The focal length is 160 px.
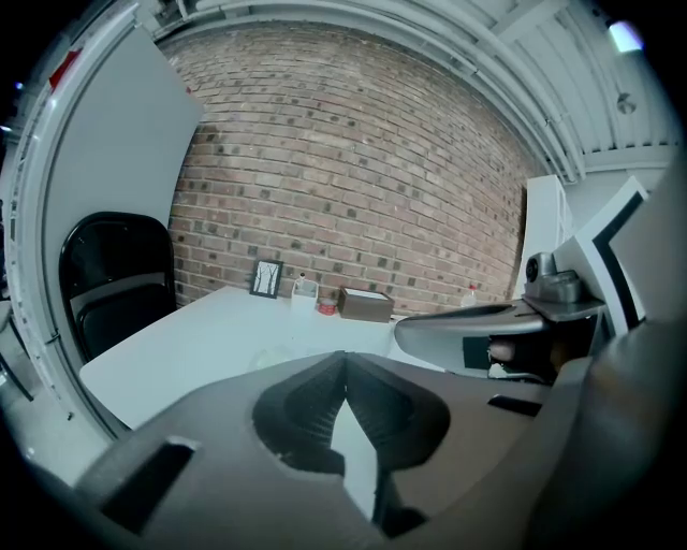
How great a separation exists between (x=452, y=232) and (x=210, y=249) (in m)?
1.156

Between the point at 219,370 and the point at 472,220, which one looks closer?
the point at 219,370

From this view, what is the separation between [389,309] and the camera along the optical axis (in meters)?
0.609

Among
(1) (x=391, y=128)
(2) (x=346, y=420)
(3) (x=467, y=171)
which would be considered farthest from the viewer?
(3) (x=467, y=171)

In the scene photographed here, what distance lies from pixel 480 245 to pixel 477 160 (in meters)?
0.542

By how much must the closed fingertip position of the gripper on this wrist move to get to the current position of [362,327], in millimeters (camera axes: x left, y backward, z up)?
(-55, -440, -135)

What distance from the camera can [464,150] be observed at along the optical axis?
689 millimetres

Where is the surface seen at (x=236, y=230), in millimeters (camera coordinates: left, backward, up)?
(436, -576, 175)

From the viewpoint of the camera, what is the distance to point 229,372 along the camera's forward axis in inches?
8.89

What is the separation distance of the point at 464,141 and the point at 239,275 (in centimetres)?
141.7

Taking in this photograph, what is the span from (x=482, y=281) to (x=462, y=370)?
1.139m

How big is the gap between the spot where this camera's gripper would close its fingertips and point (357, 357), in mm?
15

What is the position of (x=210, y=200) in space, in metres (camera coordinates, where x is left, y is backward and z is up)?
(0.557, -0.530, 0.306)

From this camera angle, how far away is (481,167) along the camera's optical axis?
729mm

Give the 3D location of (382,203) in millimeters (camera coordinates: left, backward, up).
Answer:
(-167, -662, 304)

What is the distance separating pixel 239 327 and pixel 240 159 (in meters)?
0.653

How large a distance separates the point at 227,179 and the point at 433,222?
0.953 m

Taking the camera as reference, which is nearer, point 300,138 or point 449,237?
point 300,138

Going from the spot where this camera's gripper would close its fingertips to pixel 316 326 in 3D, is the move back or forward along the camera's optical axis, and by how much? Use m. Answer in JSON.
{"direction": "forward", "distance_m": 0.376}

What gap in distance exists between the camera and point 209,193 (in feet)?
1.719

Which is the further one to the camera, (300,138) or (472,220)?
(472,220)

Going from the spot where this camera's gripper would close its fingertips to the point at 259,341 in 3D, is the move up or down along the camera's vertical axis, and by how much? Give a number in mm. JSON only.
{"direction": "down", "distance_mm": 106}

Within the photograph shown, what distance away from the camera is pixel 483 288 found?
87.3cm

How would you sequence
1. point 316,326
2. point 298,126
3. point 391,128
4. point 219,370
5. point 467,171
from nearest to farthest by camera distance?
point 219,370
point 316,326
point 298,126
point 391,128
point 467,171

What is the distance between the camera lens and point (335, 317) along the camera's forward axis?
0.580 meters

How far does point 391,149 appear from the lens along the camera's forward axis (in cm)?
62.3

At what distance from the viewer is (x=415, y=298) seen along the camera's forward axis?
0.775 m
